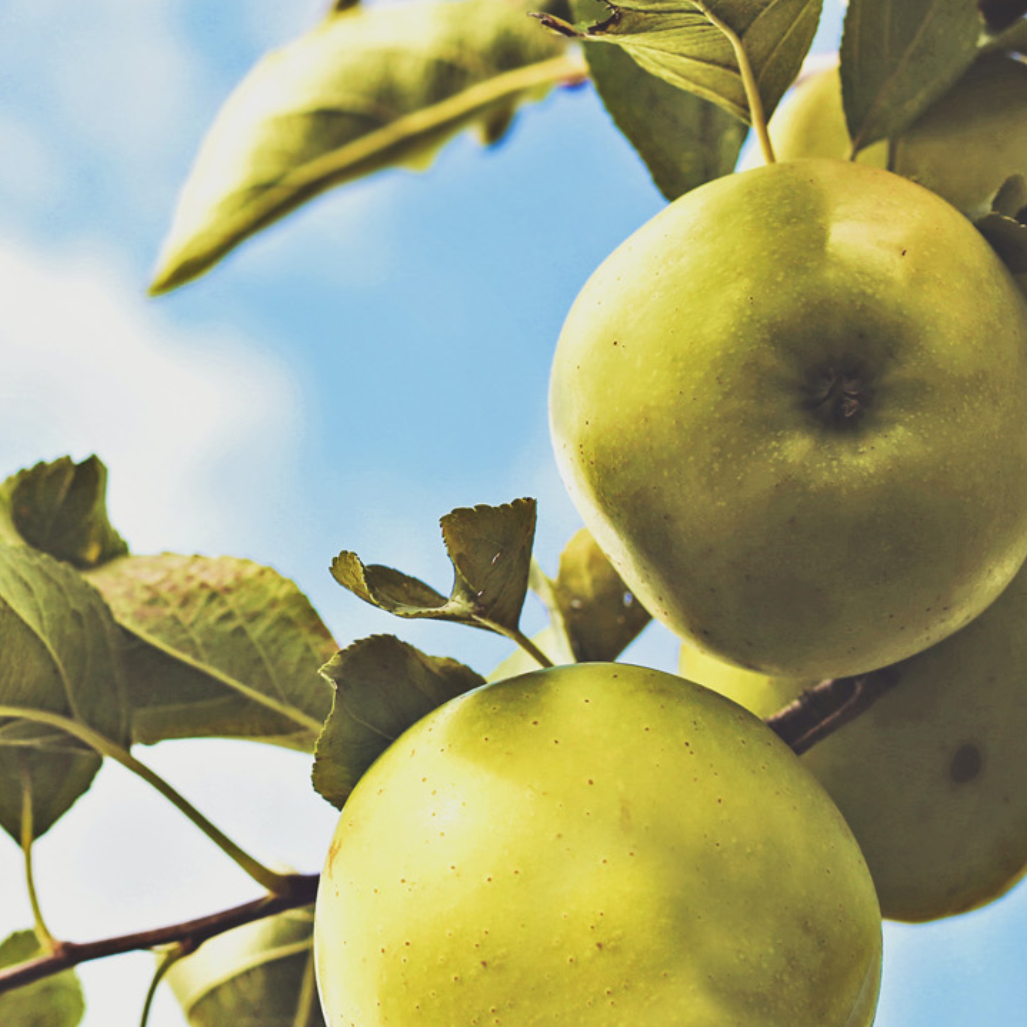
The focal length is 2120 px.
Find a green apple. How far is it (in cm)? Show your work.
Location: (806, 419)
Endpoints: (712, 182), (899, 660)
Apparent size = √((899 − 712)² + (660 − 182)²) = 513 px
Physical size ≈ 6.9 cm
Distance from the camera = focal length × physical size / apparent size = 2120 × 6.9 / 513 = 28.5 cm
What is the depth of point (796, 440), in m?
0.28
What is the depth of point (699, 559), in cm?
28.7
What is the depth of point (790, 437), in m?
0.28
